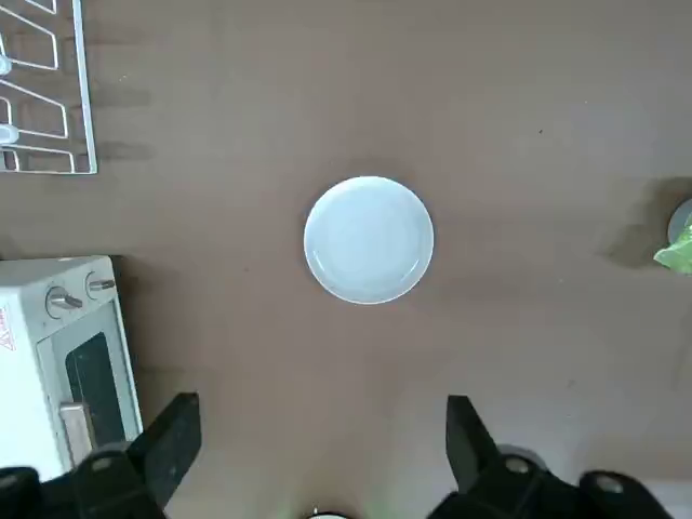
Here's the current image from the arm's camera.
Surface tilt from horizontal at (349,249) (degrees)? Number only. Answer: 0
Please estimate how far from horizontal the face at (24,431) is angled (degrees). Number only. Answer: 1
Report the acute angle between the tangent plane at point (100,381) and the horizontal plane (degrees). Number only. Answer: 87
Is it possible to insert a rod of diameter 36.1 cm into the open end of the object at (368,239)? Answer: No.
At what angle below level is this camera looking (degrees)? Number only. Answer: 78
